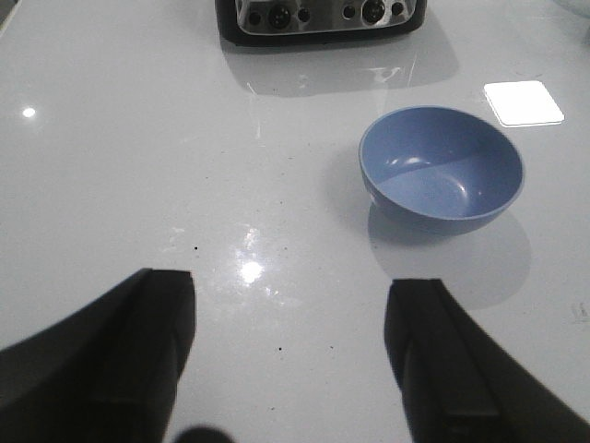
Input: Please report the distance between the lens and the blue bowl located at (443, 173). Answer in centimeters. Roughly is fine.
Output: Approximately 43 centimeters
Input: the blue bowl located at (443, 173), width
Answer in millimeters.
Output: Approximately 130 millimeters
